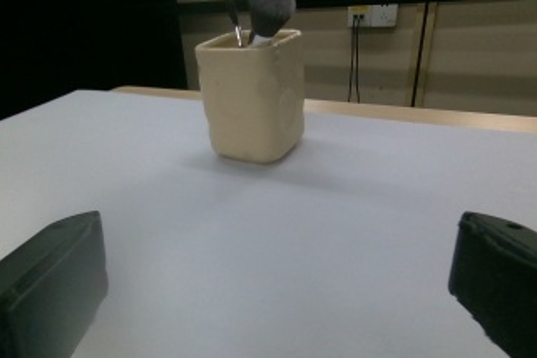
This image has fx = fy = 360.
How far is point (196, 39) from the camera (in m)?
1.68
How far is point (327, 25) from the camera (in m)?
1.40
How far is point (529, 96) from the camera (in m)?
1.23
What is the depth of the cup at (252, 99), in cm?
32.5
